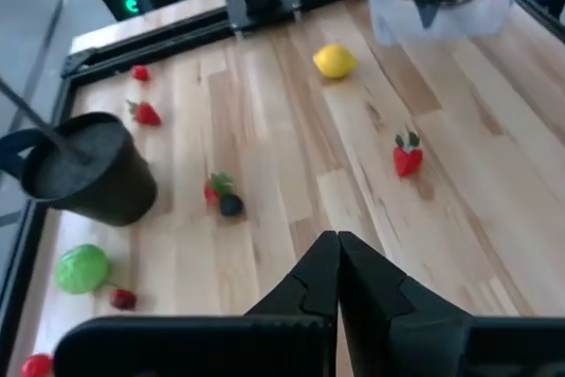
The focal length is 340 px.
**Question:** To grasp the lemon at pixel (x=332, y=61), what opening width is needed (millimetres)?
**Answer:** 47 millimetres.

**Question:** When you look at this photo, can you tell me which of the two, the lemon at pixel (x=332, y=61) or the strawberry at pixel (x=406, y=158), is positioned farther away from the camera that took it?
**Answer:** The lemon.

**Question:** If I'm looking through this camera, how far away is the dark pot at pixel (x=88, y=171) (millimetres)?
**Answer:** 359 millimetres.

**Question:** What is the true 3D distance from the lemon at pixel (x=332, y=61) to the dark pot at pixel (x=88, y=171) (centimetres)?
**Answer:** 31.8 centimetres.

